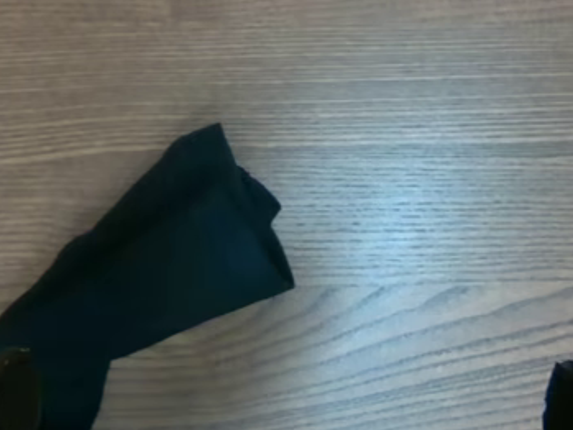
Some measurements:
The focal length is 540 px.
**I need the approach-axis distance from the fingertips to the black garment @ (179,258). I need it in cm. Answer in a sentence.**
It's 17.1 cm.

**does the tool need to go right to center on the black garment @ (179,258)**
no

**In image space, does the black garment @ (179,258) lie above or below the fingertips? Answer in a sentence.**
In the picture, the black garment @ (179,258) is above the fingertips.

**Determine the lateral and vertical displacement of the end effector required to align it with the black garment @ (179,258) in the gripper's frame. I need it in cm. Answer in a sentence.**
You'd move 6.2 cm left and 8.6 cm down.

